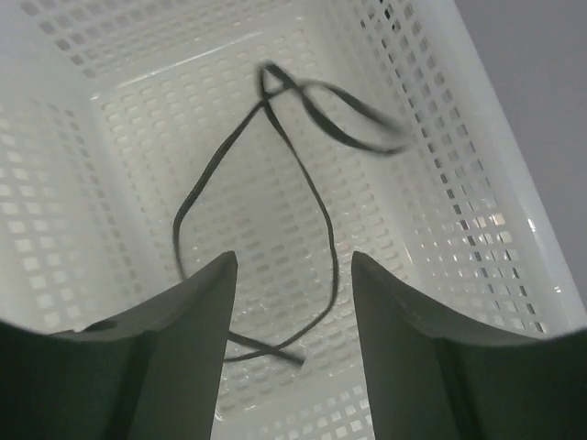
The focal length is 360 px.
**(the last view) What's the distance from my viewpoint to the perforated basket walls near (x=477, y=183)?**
20.7 centimeters

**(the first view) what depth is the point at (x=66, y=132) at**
24.9 centimeters

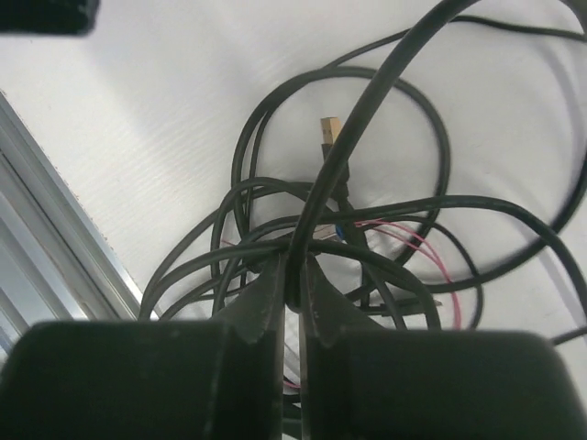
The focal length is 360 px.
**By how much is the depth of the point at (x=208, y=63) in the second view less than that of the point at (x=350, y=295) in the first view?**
10.1 centimeters

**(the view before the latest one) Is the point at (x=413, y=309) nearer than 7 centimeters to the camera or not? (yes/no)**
no

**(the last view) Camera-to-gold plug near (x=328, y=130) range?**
18.3 centimeters

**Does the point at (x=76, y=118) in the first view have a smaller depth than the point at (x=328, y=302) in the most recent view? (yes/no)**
no

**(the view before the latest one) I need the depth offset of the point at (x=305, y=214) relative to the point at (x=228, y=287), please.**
17.4 centimeters

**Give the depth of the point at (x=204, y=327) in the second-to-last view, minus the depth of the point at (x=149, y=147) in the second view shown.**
-11.0 centimeters

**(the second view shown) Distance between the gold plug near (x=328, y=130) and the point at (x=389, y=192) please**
5.5 centimeters

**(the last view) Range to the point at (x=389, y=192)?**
20.9 centimeters

